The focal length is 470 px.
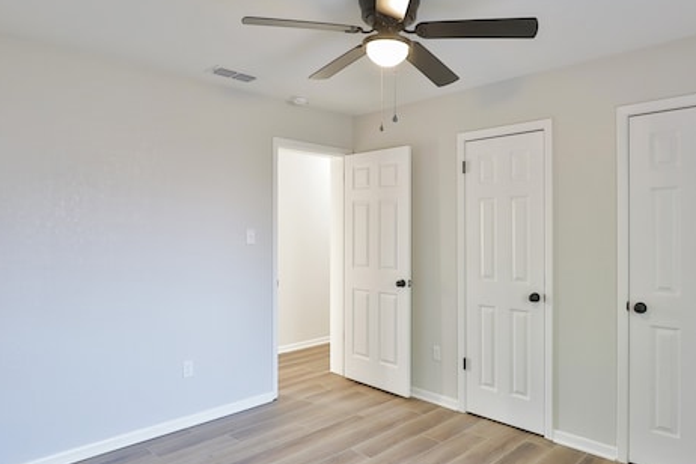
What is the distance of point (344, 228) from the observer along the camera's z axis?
449cm

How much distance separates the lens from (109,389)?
313cm

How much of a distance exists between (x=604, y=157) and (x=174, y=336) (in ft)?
10.4

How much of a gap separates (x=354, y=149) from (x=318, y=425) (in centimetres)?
249

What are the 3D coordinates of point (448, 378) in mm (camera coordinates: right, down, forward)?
(819, 1190, 3773)

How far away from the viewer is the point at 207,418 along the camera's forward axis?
3568mm

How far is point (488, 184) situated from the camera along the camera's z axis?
3.48 meters

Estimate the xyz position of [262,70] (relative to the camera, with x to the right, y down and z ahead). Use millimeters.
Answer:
(-582, -1120, 3261)

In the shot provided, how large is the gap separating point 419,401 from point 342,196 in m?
1.97

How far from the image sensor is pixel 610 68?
113 inches

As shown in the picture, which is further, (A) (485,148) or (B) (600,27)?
(A) (485,148)

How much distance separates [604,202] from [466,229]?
1024 millimetres

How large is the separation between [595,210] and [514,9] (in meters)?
1.39

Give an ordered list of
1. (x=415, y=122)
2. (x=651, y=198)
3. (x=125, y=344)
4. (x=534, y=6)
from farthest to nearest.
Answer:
(x=415, y=122)
(x=125, y=344)
(x=651, y=198)
(x=534, y=6)

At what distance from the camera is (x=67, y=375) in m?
2.96

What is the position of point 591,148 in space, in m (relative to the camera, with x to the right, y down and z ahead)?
(1.58, -0.54, 2.96)

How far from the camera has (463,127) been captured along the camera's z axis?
11.9 ft

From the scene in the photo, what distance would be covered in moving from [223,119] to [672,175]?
3064 mm

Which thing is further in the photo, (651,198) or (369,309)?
(369,309)

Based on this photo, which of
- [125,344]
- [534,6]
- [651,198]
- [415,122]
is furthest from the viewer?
[415,122]

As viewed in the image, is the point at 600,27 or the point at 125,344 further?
the point at 125,344

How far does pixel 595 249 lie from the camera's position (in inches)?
116

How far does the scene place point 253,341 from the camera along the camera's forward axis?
12.7 feet
